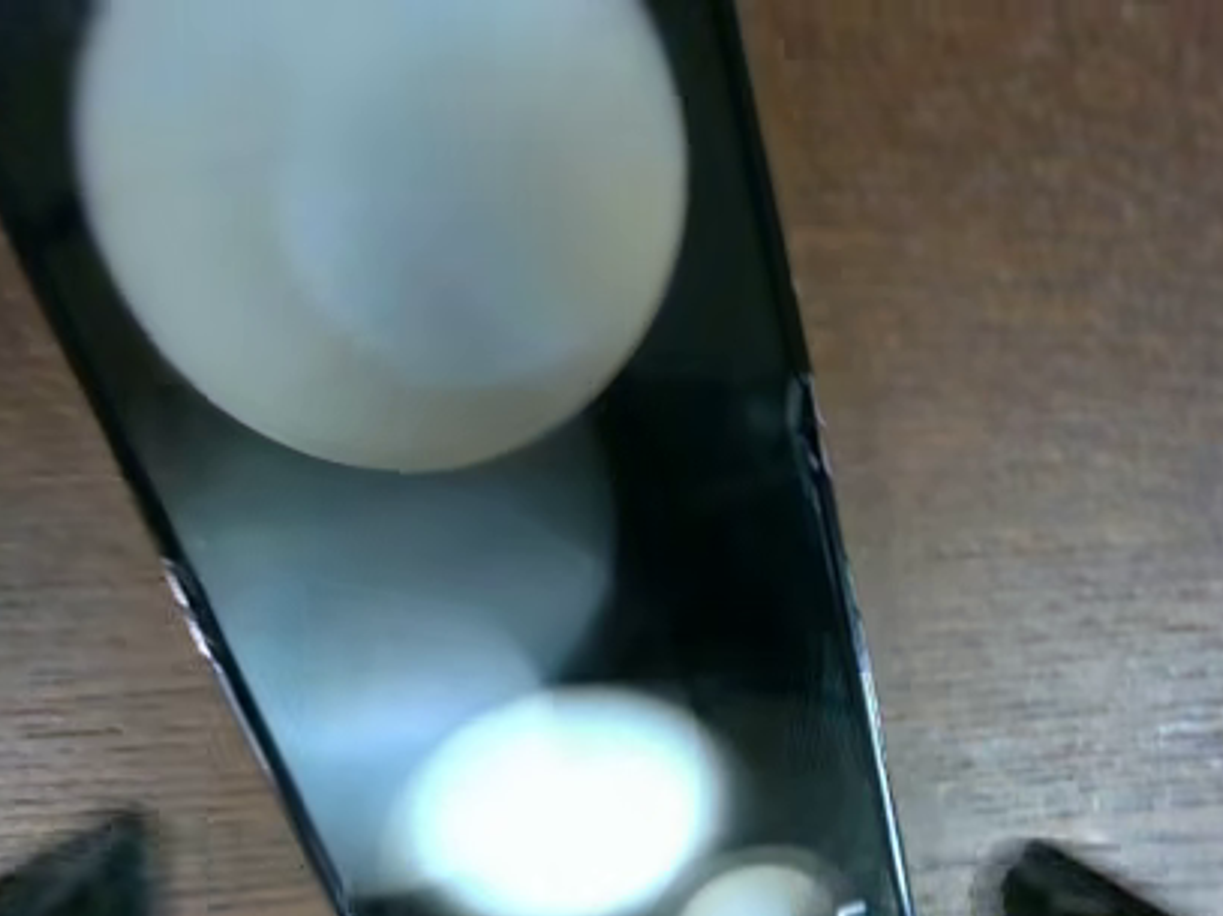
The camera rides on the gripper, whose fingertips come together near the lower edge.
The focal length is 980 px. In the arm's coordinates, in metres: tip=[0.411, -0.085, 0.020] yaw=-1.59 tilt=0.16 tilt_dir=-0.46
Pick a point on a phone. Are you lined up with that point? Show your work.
Phone: pixel (536, 644)
Spot straight below the gripper: (573, 761)
Gap right in the picture ≈ -0.004 m
Gap up in the picture ≈ 0.016 m
Picture right, in the arm's axes = (cos(yaw), sin(yaw)) = (cos(-1.59), sin(-1.59)) = (-0.019, -1.000)
Picture up, in the arm's axes = (-sin(yaw), cos(yaw)) = (1.000, -0.019)
Move = gap right · picture right + gap up · picture up = -0.004 · (-0.019, -1.000) + 0.016 · (1.000, -0.019) = (0.016, 0.004) m
Goal = tip + move = (0.411, -0.085) + (0.016, 0.004) = (0.427, -0.081) m
Distance to move = √(0.016² + 0.004²) = 0.016 m
Lined up (within 0.02 m)? 0.016 < 0.02, so yes
